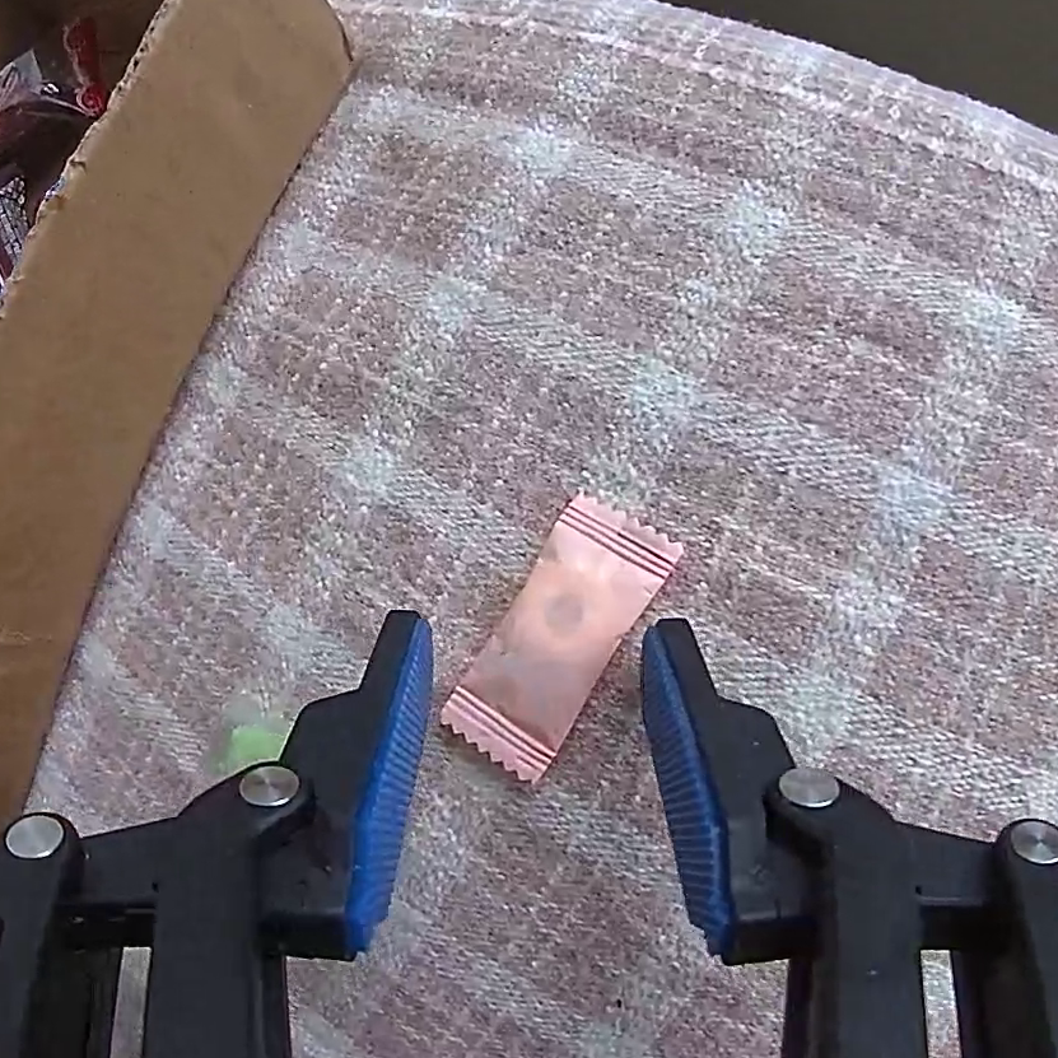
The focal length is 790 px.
Is the pink candy sachet to the right of the pink-and-white checked woven cloth at (1047, 494) or to the left of it, in the image?
Left
Given a maximum jaw aperture of 0.81cm, is the pink candy sachet narrow enough to be grasped between the jaws?
No
For the cardboard box at (241, 57) to reach the location of the pink candy sachet at (601, 563), what distances along the camera's left/right, up/down and forward/back are needed? A rough figure will do.
8cm to the right; 11cm down; 1cm back
With the pink-and-white checked woven cloth at (1047, 494) as the fixed target, is the cardboard box at (241, 57) moved down or up in the image?
Down
